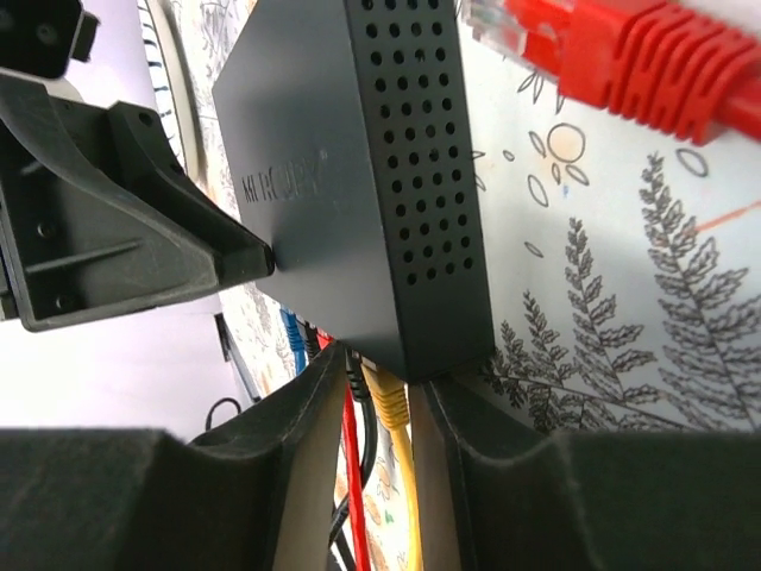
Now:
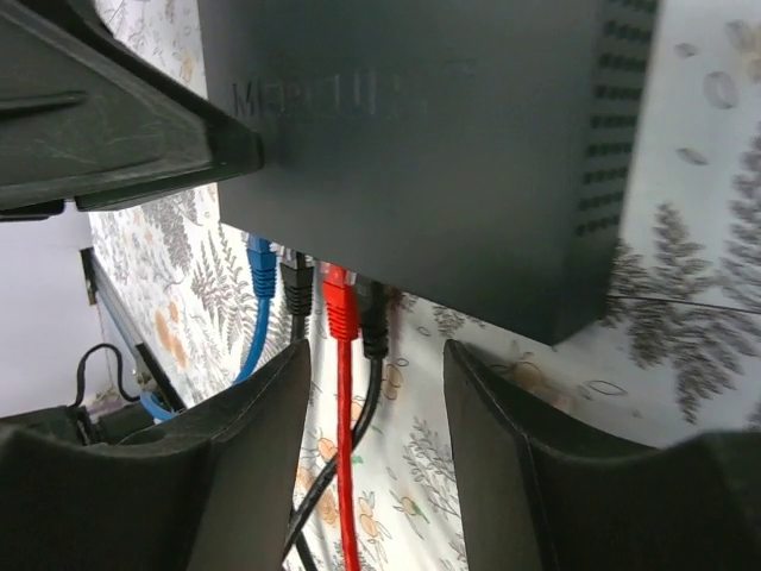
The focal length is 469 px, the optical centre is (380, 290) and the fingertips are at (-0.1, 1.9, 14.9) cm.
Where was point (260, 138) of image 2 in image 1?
[268, 246]
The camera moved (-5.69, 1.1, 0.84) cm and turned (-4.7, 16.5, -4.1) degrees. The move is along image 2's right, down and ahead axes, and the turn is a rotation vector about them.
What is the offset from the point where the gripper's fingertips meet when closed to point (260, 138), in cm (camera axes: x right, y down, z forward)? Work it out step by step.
Same point in image 1: (268, 246)
Lens distortion: small
Corrected for the turn = (268, 246) rotated by (4.7, -16.5, 4.1) degrees = (113, 184)
Parallax in x = 113 - 260 = -147 px
Pixels from centre = 113 - 380 = -267 px
Depth = (focal length * move right - pixels from centre * move ahead) / parallax = (469 * (-5.69) - (-267) * 0.84) / (-147) = (-2668.61 - (-224.28)) / (-147) = -2444.33 / (-147) = 16.6 cm
Right of the camera = (x - centre x) * depth / focal length = (260 - 380) * 16.6 / 469 = -4.2 cm
Down from the camera = (y - centre y) * depth / focal length = (138 - 290) * 16.6 / 469 = -5.4 cm
From the fingertips = (right, down, depth) - fingertips = (-4.2, -5.4, 16.6) - (-0.1, 1.9, 14.9) = (-4.1, -7.3, 1.7) cm
Would closing now pinch that exact spot? no
